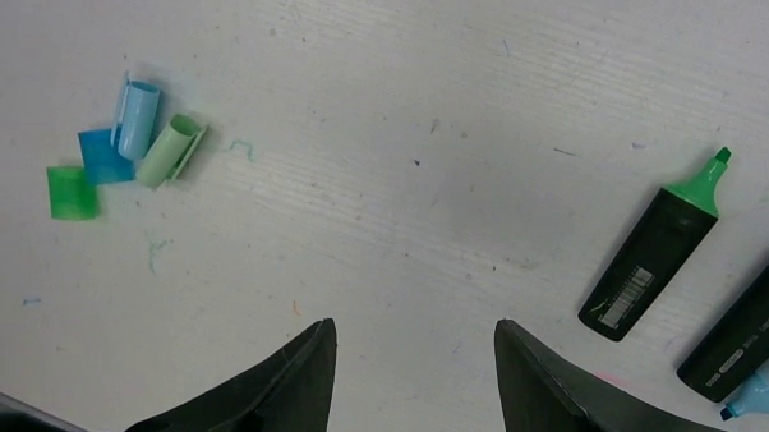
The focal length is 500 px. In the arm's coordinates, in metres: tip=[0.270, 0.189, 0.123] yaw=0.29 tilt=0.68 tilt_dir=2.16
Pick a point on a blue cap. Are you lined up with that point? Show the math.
Blue cap: pixel (106, 168)
Spot straight below the gripper: (468, 226)
Error right in the picture: about -0.204 m
Error up in the picture: about 0.026 m
Picture right, in the arm's axes = (cos(yaw), sin(yaw)) = (cos(0.29), sin(0.29)) = (0.958, 0.286)
Picture up, in the arm's axes = (-sin(yaw), cos(yaw)) = (-0.286, 0.958)
Move = error right * picture right + error up * picture up = -0.204 * (0.958, 0.286) + 0.026 * (-0.286, 0.958) = (-0.203, -0.033) m
Target = tip + move = (0.270, 0.189) + (-0.203, -0.033) = (0.067, 0.156) m
Length of the move = sqrt((-0.203)^2 + (-0.033)^2) = 0.206 m
Lined up (within 0.02 m)? 0.206 >= 0.02, so no
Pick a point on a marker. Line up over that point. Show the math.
Marker: pixel (682, 212)
Spot straight below the gripper: (468, 226)
Error right in the picture: about 0.095 m
Error up in the picture: about 0.014 m
Picture right, in the arm's axes = (cos(yaw), sin(yaw)) = (cos(0.29), sin(0.29)) = (0.958, 0.286)
Picture up, in the arm's axes = (-sin(yaw), cos(yaw)) = (-0.286, 0.958)
Move = error right * picture right + error up * picture up = 0.095 * (0.958, 0.286) + 0.014 * (-0.286, 0.958) = (0.087, 0.041) m
Target = tip + move = (0.270, 0.189) + (0.087, 0.041) = (0.357, 0.230) m
Length of the move = sqrt(0.087^2 + 0.041^2) = 0.096 m
Lined up before moving (within 0.02 m)? 0.096 >= 0.02, so no
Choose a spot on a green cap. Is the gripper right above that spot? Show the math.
Green cap: pixel (72, 194)
Spot straight below the gripper: (468, 226)
Error right in the picture: about -0.230 m
Error up in the picture: about 0.011 m
Picture right, in the arm's axes = (cos(yaw), sin(yaw)) = (cos(0.29), sin(0.29)) = (0.958, 0.286)
Picture up, in the arm's axes = (-sin(yaw), cos(yaw)) = (-0.286, 0.958)
Move = error right * picture right + error up * picture up = -0.230 * (0.958, 0.286) + 0.011 * (-0.286, 0.958) = (-0.223, -0.055) m
Target = tip + move = (0.270, 0.189) + (-0.223, -0.055) = (0.047, 0.134) m
Length of the move = sqrt((-0.223)^2 + (-0.055)^2) = 0.230 m
Lined up (within 0.02 m)? 0.230 >= 0.02, so no
